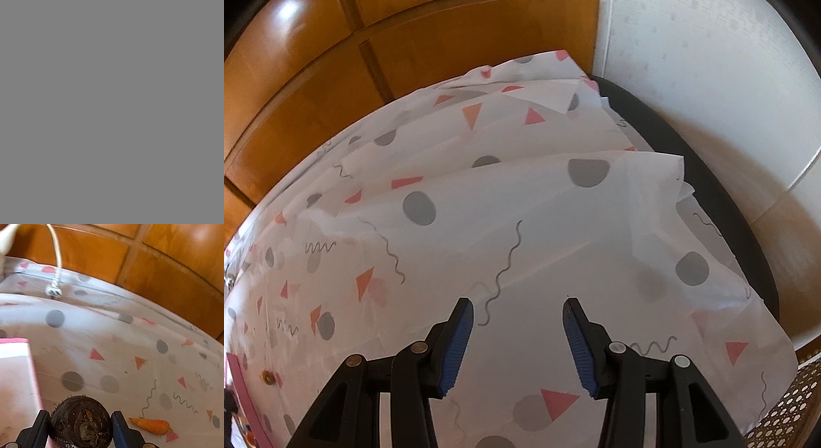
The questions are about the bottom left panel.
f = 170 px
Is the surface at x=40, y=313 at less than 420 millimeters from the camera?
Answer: Yes
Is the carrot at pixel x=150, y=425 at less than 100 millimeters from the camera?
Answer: No
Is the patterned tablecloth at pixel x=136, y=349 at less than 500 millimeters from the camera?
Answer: Yes
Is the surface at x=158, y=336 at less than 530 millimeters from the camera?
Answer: Yes
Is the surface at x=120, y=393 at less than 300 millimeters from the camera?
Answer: Yes
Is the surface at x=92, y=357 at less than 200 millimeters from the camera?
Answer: No
